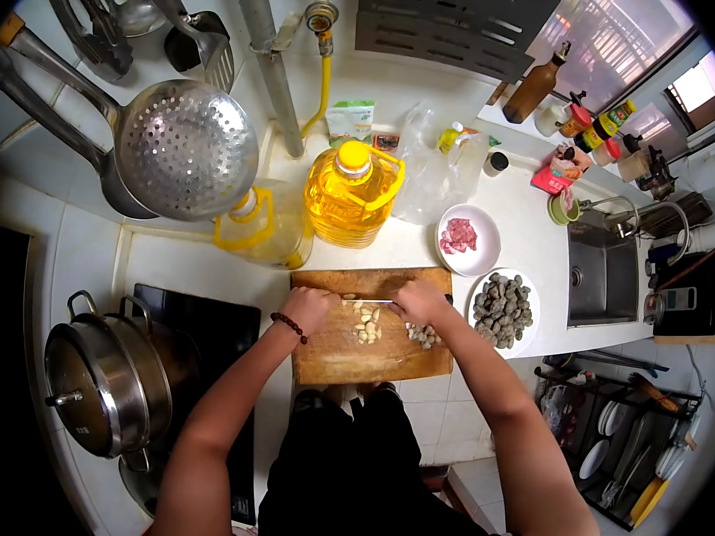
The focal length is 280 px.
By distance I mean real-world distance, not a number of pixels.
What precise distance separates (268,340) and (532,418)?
409 mm

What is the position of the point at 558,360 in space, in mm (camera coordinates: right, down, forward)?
(1311, 606, 1359)

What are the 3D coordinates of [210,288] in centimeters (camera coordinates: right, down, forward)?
(-37.7, 5.6, 63.6)

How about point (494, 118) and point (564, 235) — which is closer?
point (494, 118)

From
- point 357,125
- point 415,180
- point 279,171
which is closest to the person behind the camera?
point 415,180

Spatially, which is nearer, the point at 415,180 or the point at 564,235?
the point at 415,180

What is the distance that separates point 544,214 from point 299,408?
961 mm

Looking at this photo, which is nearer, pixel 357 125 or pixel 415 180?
pixel 415 180

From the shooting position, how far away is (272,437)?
58.1 centimetres

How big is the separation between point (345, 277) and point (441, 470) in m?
1.483

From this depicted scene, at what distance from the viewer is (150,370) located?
0.349m

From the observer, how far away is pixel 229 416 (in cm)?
30.7

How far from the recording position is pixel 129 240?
0.626 metres

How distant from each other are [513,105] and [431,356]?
0.679 meters

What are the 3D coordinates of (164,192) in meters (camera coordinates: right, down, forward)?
(-0.176, -0.068, 0.198)

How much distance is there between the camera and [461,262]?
2.052 feet

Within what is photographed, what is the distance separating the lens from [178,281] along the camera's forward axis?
62.9 cm

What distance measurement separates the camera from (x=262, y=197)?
0.367m

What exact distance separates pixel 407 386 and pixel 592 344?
3.262 feet

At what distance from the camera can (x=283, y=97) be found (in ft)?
1.476

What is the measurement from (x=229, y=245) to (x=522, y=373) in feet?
5.755

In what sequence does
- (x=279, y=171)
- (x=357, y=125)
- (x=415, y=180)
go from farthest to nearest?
(x=279, y=171)
(x=357, y=125)
(x=415, y=180)

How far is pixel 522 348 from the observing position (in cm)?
64.6
